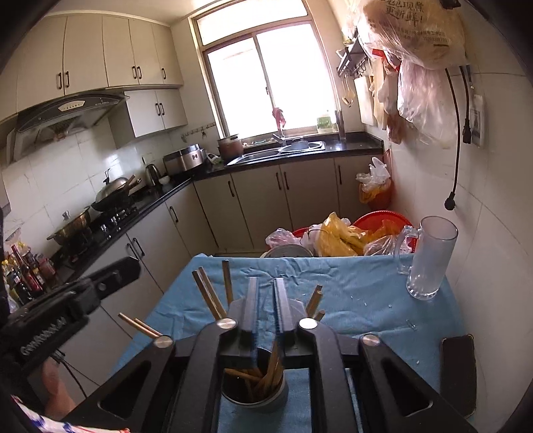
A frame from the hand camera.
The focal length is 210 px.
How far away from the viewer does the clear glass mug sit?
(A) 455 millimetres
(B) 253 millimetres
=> B
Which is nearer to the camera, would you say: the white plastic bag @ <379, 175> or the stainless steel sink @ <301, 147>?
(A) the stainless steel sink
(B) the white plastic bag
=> B
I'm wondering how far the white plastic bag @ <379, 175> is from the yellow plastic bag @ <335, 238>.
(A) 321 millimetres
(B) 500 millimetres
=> B
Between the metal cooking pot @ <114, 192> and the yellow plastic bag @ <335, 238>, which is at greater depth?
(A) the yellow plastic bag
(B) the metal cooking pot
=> B
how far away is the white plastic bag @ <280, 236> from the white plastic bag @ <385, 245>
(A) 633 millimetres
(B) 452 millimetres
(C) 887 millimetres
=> B
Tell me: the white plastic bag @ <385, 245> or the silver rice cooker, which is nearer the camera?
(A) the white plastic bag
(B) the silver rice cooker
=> A
